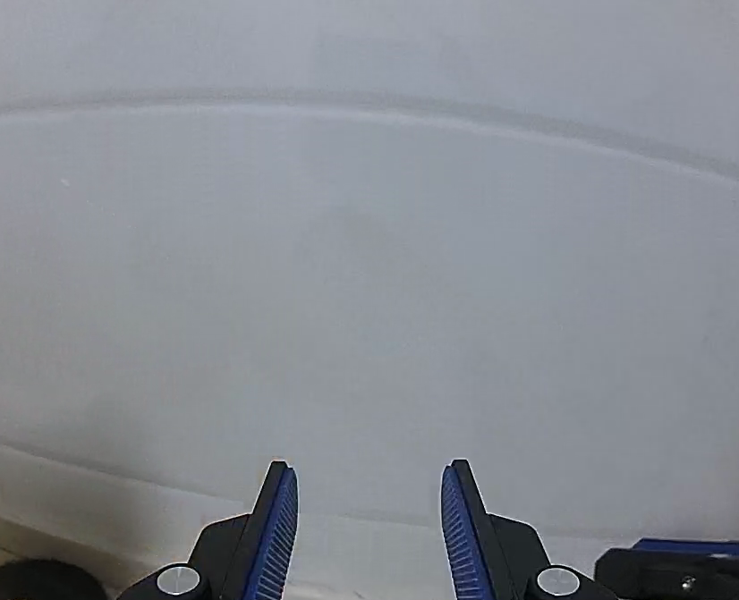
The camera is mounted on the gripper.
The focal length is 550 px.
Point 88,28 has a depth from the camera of 335 millimetres.
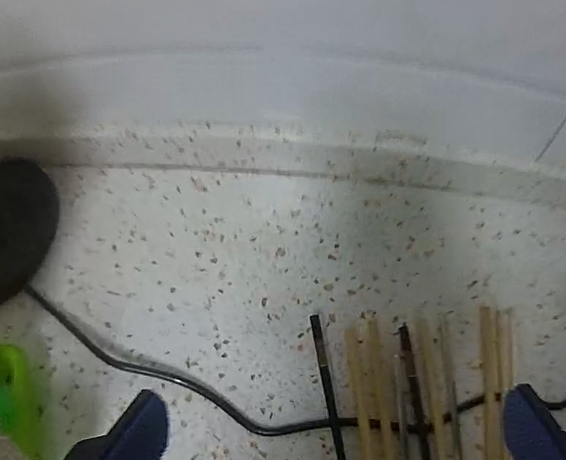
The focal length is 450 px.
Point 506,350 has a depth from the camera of 324 millimetres.
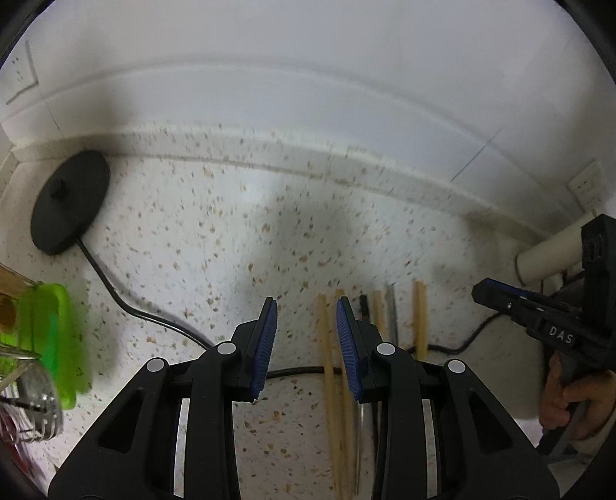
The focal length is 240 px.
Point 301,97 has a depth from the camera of 192 millimetres.
